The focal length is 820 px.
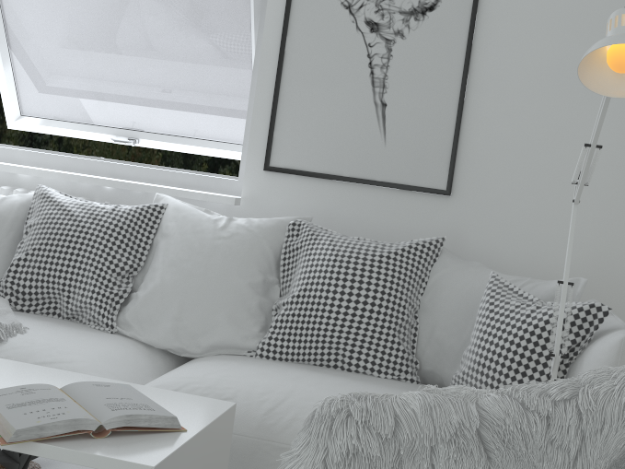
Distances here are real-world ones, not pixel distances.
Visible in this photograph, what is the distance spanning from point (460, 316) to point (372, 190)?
74 centimetres

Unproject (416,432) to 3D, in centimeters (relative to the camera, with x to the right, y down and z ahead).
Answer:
(17, 32, 131)

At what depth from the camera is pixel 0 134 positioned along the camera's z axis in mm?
8236

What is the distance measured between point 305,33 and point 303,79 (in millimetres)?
175

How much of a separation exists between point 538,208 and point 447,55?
0.65 m

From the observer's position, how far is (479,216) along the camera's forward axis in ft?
9.79

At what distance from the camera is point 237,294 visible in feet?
8.54

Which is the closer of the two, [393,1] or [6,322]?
[6,322]

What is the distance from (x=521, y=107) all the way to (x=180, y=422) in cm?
186

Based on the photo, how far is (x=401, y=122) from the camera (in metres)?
3.02

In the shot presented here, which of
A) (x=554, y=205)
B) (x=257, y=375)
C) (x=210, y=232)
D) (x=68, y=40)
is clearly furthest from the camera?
(x=68, y=40)

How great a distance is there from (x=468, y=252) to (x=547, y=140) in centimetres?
50

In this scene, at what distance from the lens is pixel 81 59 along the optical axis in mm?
3688

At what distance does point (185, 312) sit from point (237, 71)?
1330 millimetres

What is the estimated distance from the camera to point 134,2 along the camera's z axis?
347cm

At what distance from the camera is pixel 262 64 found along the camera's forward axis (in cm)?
314

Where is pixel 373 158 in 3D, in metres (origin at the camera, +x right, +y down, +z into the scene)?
(0.23, -0.28, 3.05)

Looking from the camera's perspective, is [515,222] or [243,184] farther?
[243,184]

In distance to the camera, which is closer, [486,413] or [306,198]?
[486,413]

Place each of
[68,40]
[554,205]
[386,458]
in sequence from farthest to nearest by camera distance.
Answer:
[68,40]
[554,205]
[386,458]

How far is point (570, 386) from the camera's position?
54.6 inches

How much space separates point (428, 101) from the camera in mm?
3000

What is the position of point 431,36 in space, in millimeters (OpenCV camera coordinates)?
(439, -732, 2989)
